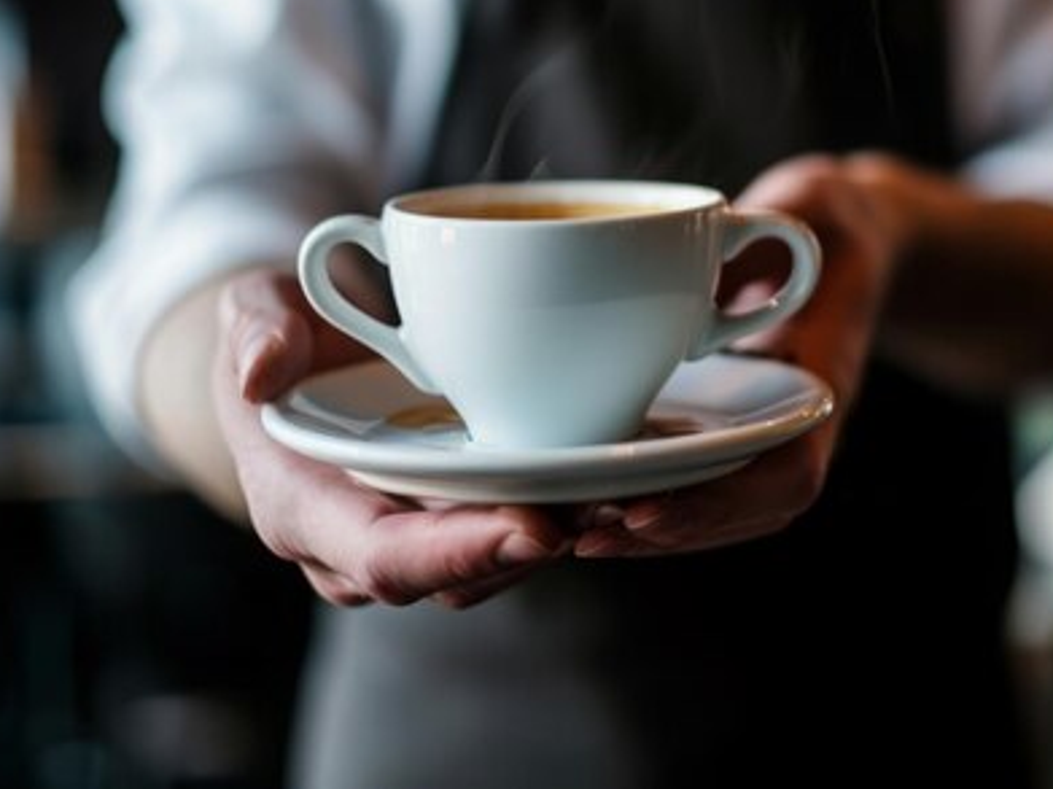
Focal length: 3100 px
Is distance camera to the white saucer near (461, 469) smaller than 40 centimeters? no
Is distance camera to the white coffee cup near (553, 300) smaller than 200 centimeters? yes
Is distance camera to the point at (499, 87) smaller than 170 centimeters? yes
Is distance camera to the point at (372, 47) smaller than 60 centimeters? no
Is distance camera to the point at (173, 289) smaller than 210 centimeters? yes
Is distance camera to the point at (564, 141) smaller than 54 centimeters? no
